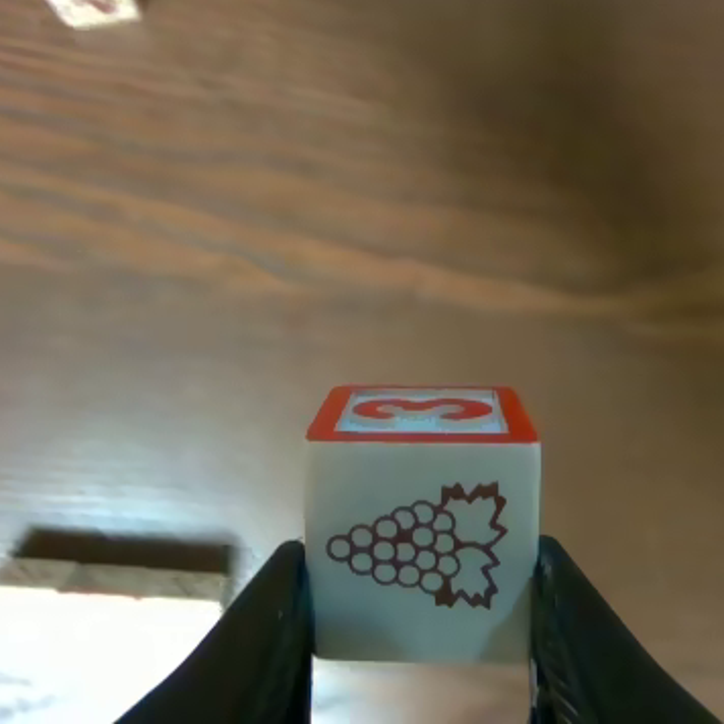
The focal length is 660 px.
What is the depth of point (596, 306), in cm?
31.1
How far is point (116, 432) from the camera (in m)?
0.28
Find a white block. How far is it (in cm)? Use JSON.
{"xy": [426, 452], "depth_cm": 8.4}
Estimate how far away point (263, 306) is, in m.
0.29
